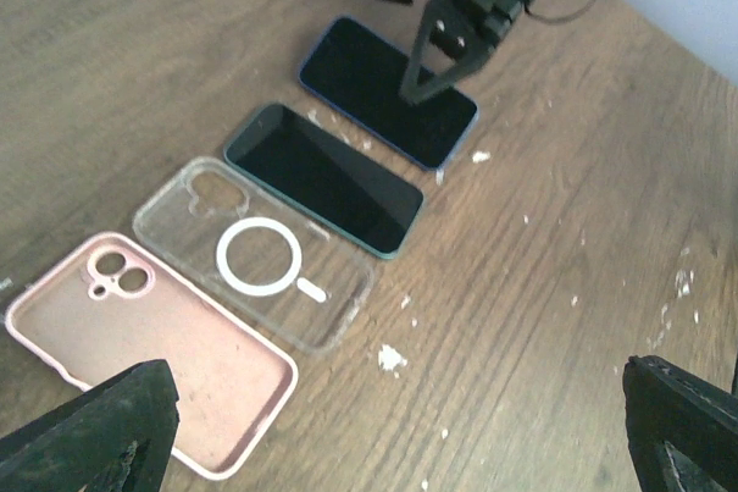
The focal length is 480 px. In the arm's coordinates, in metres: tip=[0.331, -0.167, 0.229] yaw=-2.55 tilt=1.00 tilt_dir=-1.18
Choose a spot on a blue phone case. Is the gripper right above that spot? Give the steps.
Blue phone case: at (354, 20)
Where the gripper would land: (286, 459)
Error right in the picture ≈ 0.022 m
Error up in the picture ≈ 0.382 m
Picture right, in the arm's axes = (cos(yaw), sin(yaw)) = (cos(-2.55), sin(-2.55)) = (-0.830, -0.558)
Picture up, in the arm's axes = (-sin(yaw), cos(yaw)) = (0.558, -0.830)
Move = error right × picture right + error up × picture up = 0.022 × (-0.830, -0.558) + 0.382 × (0.558, -0.830) = (0.195, -0.329) m
Goal = tip + move = (0.331, -0.167) + (0.195, -0.329) = (0.526, -0.496) m
Length of the move = √(0.195² + (-0.329)²) = 0.382 m
Lined up (within 0.02 m)? 0.382 ≥ 0.02, so no
